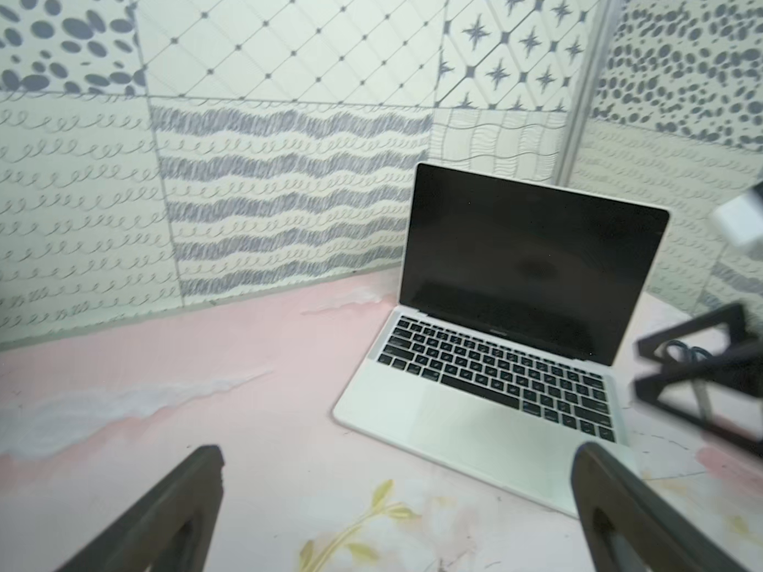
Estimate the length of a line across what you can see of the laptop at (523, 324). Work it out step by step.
Physical size ~ 31.6 cm
Edges: (471, 476), (570, 189)
Size in pixels = sqrt((570 - 471)**2 + (476 - 189)**2) = 304 px
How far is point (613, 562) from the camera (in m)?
0.081
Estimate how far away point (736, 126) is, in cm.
60.9
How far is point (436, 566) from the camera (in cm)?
29.3
